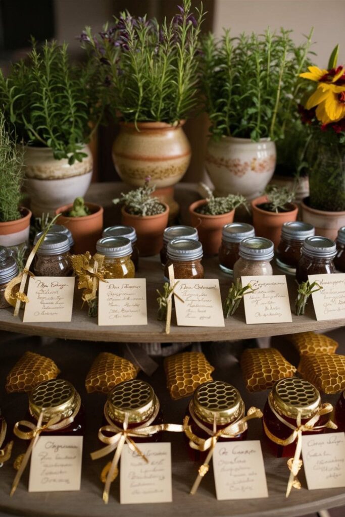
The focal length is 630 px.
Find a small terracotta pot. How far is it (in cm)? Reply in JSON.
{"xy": [209, 227], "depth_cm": 93.1}
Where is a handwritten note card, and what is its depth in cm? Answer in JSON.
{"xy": [146, 474], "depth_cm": 78.6}
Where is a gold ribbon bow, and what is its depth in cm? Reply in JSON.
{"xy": [298, 436], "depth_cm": 79.4}
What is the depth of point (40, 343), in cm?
108.8
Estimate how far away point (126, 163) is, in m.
1.001
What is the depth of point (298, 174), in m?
1.097
